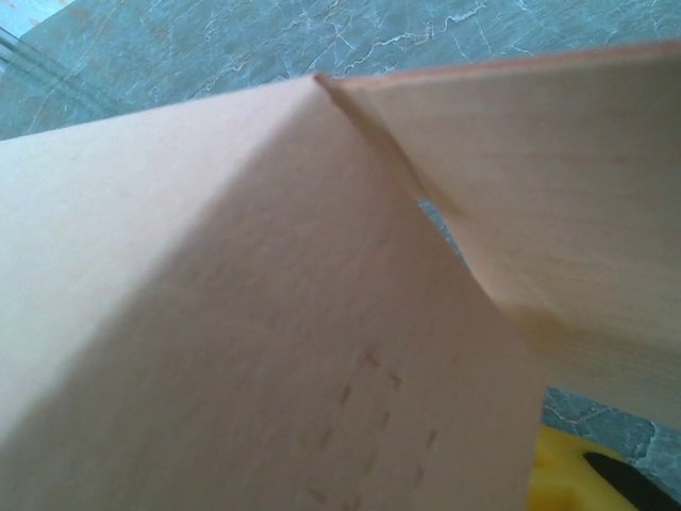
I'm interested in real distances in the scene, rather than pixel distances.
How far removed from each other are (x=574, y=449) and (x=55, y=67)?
20.26 inches

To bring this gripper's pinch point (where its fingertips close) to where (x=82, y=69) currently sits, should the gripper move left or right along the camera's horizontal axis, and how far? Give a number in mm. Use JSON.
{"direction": "left", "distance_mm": 236}

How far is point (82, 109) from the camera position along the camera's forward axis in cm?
34.1

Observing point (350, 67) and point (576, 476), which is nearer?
point (576, 476)

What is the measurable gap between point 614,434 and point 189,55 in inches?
11.93

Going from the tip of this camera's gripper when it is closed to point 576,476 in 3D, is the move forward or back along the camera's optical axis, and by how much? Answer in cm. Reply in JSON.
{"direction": "back", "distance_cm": 3.5}

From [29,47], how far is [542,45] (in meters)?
0.569

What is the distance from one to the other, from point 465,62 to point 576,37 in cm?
3.9

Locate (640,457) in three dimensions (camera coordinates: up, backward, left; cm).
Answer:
(-5.0, -10.1, -7.2)

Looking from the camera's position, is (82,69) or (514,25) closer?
(514,25)

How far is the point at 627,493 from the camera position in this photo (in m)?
0.055

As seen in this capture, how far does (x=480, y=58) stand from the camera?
16.0cm

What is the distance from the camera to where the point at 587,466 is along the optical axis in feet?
0.198

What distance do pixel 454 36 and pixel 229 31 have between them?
15.8 cm

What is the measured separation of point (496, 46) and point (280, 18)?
136mm

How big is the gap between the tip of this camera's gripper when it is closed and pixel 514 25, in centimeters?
15.3

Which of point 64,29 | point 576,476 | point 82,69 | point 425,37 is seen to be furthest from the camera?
point 64,29

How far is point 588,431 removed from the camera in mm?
107

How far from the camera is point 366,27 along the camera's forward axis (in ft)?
0.655

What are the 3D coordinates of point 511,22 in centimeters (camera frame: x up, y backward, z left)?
(8.8, -15.9, -6.4)

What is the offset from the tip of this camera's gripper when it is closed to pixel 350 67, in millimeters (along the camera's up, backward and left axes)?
(122, -102, -2)

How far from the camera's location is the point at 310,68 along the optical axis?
0.210 meters

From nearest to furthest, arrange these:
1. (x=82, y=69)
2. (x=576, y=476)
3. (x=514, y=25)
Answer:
(x=576, y=476)
(x=514, y=25)
(x=82, y=69)

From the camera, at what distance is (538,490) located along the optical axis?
0.059 meters

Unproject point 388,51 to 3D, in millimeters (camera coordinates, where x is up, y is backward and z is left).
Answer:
(90, -187, -20)

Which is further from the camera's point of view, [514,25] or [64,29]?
[64,29]

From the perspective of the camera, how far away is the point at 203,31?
0.280 metres
